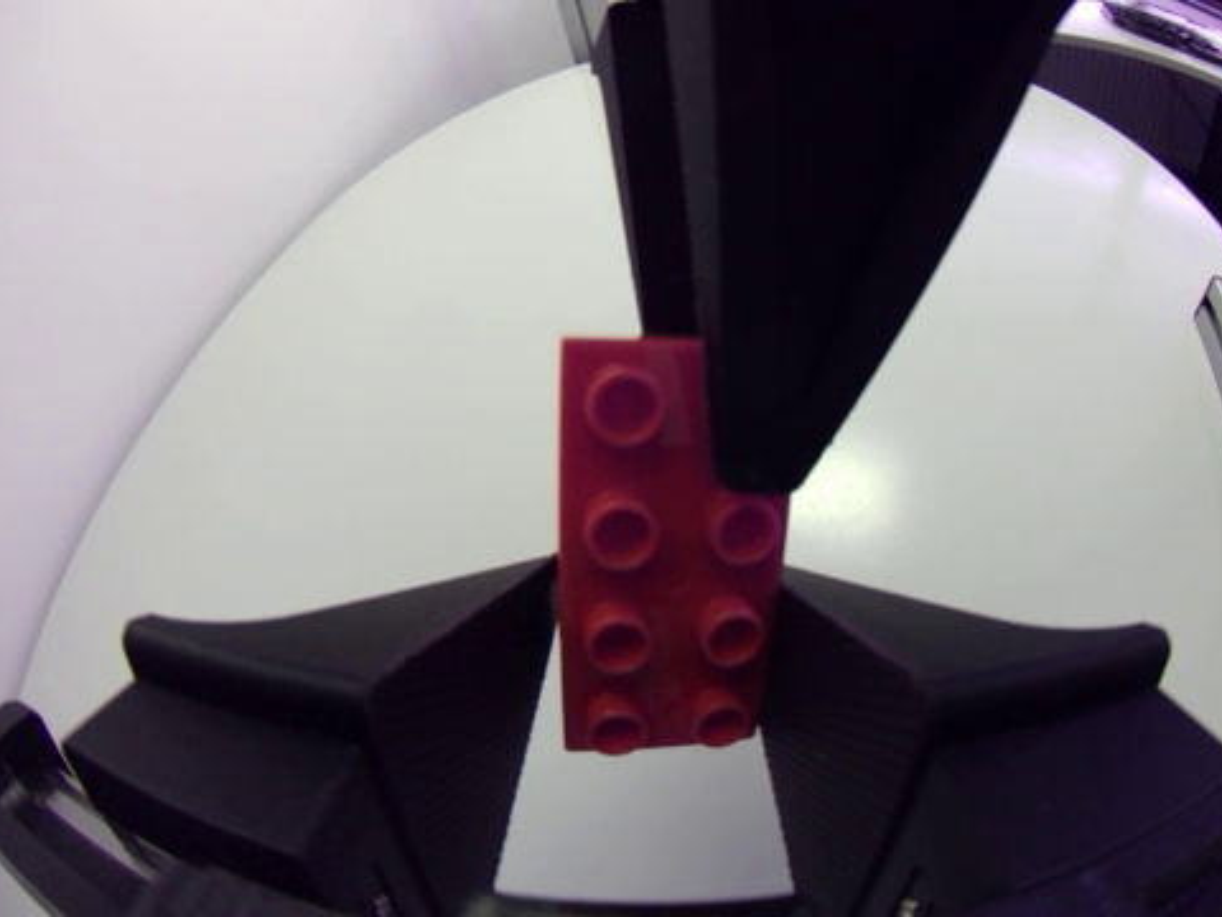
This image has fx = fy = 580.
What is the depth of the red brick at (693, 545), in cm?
7.8
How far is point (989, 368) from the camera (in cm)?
27.3
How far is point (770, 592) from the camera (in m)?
0.08
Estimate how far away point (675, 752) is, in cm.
19.7
